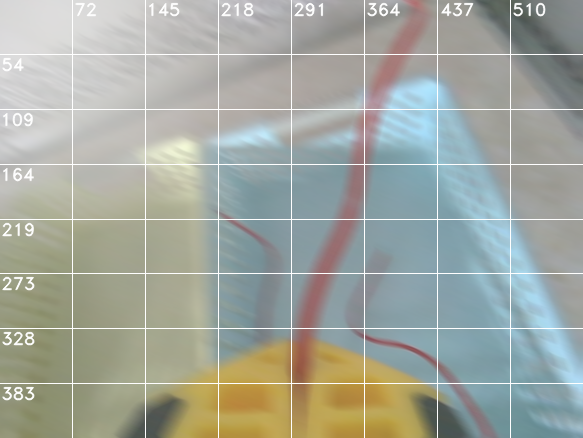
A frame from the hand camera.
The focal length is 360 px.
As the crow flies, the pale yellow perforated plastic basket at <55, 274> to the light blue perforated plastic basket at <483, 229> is 16 inches.
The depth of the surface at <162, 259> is 15 inches.
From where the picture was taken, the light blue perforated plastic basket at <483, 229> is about 10 inches away.
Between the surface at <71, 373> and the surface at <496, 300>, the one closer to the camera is the surface at <496, 300>.
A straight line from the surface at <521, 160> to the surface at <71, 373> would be 18 inches long.
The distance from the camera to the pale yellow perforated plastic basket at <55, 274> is 15 inches.
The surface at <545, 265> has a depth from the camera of 11 inches.
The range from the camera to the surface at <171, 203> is 15 inches.
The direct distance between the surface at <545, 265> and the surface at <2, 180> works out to 26 inches.
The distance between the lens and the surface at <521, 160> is 13 inches.
